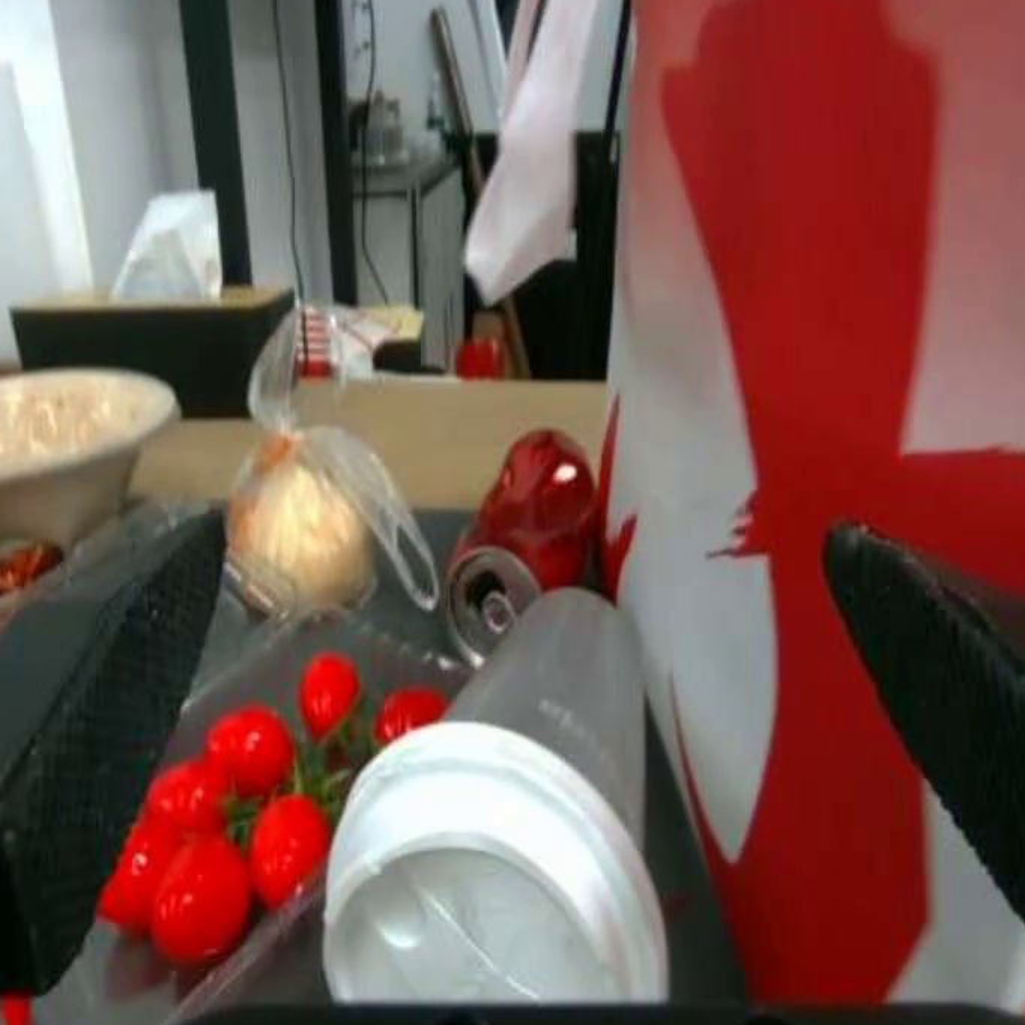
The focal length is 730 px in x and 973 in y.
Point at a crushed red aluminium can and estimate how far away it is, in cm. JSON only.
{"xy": [529, 541], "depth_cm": 35.2}
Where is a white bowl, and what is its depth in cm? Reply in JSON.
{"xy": [59, 424], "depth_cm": 48.7}
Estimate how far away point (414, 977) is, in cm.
18.0
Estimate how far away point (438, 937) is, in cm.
17.5
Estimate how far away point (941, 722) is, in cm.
9.3
